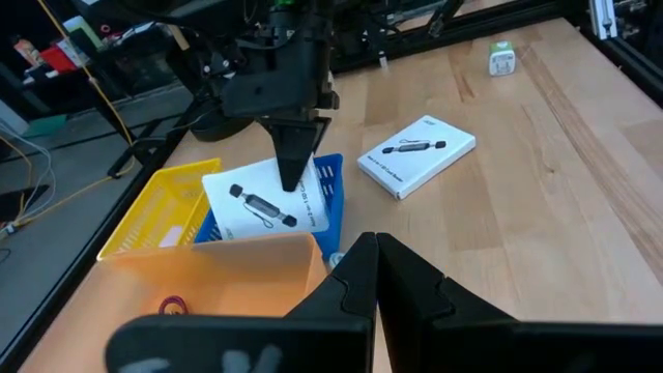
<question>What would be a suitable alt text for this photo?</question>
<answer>A black robot gripper holds a white box over a blue basket on a wooden table.</answer>
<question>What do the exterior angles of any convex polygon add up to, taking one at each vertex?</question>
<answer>360 degrees</answer>
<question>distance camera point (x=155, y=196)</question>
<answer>about 46.3 cm</answer>
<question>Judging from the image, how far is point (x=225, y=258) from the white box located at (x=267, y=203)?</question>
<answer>about 7.0 cm</answer>
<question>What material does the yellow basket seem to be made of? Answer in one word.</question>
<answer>Plastic</answer>
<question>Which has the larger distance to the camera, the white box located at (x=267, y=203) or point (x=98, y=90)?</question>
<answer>point (x=98, y=90)</answer>
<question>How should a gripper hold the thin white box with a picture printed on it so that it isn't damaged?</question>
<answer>Gently, without crushing it</answer>
